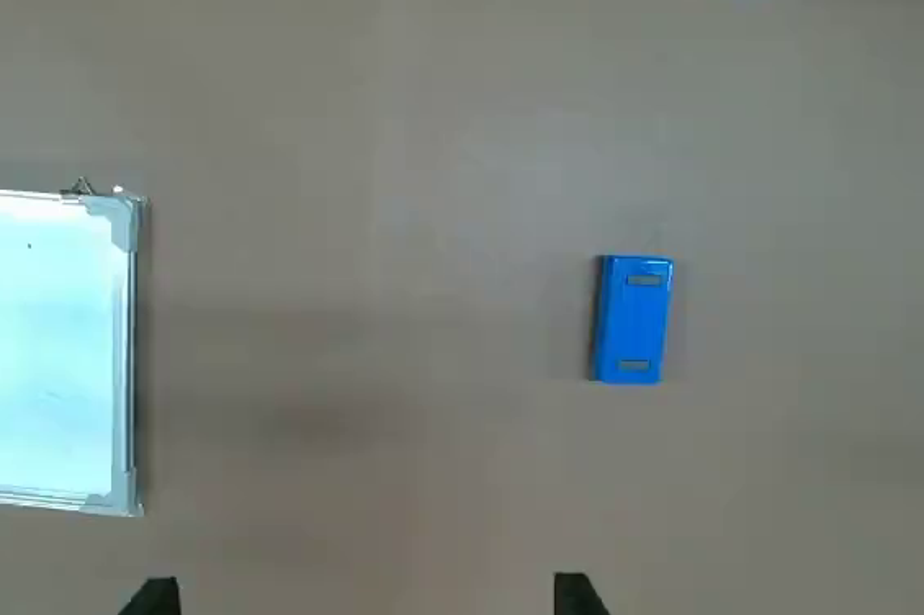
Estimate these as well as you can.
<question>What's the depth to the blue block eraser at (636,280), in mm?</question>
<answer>About 523 mm</answer>
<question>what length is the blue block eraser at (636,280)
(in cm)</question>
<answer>About 10.7 cm</answer>
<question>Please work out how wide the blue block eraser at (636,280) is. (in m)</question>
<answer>About 0.057 m</answer>
